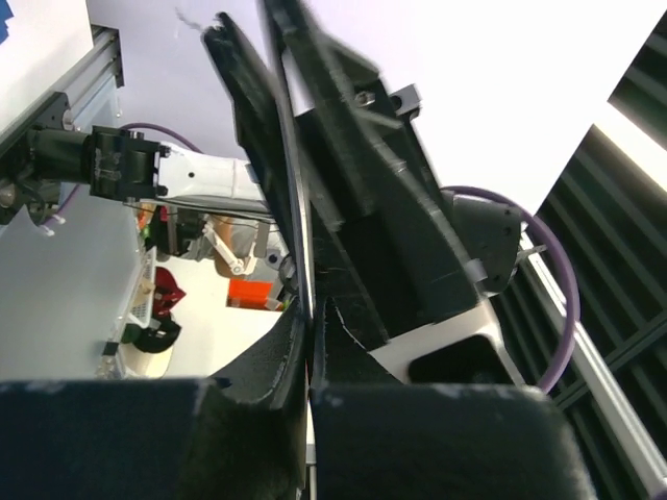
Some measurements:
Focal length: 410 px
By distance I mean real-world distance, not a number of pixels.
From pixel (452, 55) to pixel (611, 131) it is 2.184m.
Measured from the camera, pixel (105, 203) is 0.735m away.
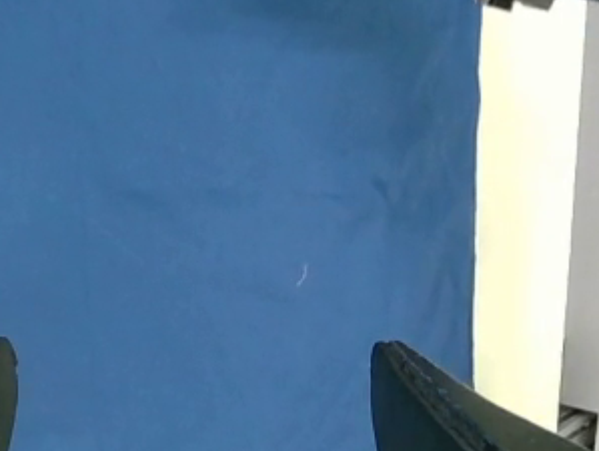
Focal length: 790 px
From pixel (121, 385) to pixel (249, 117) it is 0.162m.
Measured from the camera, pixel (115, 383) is 0.382m away.
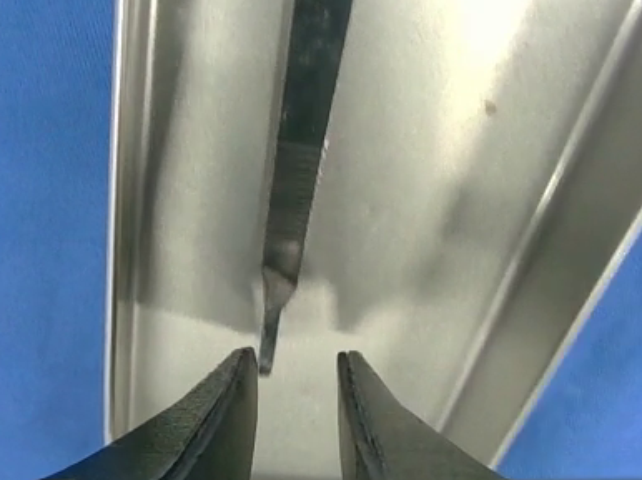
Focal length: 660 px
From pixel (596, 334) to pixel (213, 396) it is 0.103m.
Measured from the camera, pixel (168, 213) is 0.139m away.
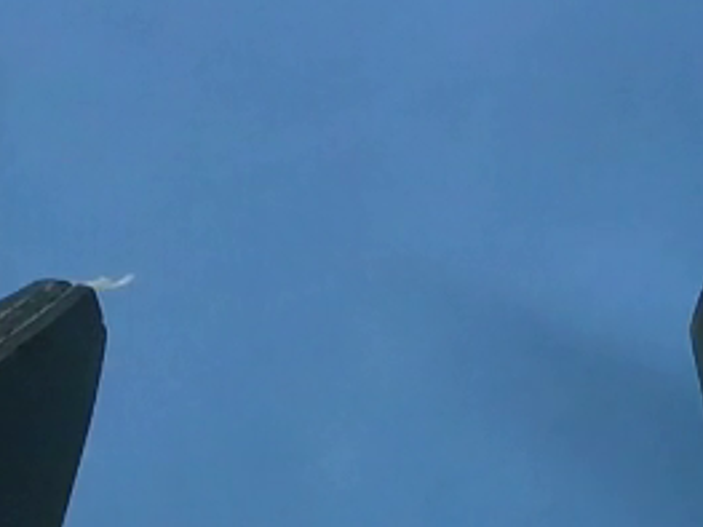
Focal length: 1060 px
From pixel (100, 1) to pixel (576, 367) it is 0.189m.
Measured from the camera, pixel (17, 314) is 0.129m away.
